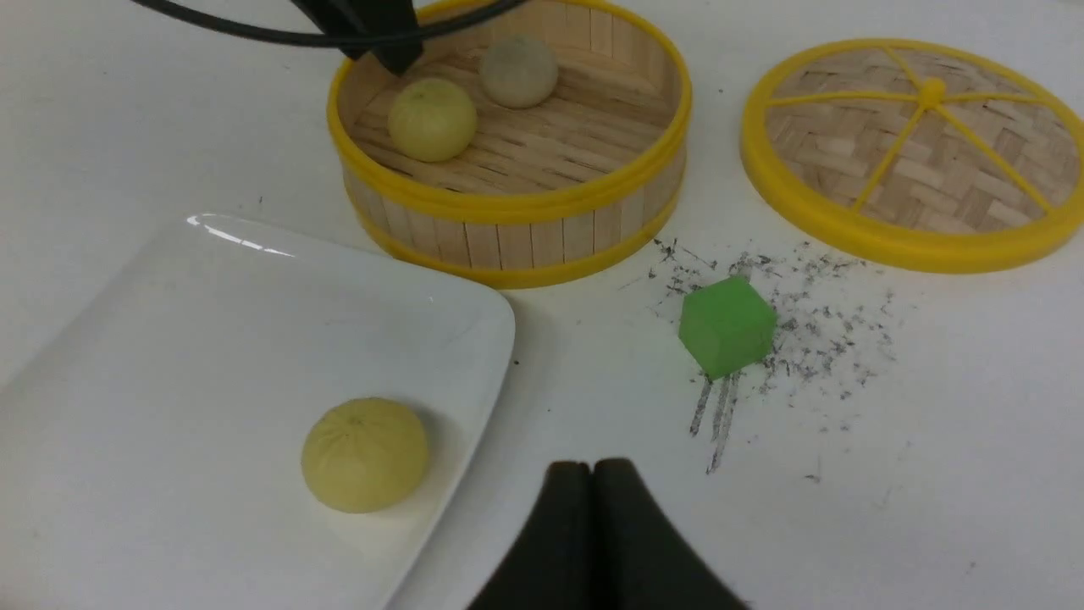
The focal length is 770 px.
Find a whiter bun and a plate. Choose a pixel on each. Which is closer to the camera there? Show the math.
Whiter bun: at (519, 71), depth ≈ 50.0 cm
Plate: at (169, 357), depth ≈ 41.8 cm
Comparison: 41.8 < 50.0
Closer to the camera: plate
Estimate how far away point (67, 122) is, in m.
0.572
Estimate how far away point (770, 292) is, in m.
0.443
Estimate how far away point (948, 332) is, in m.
0.420
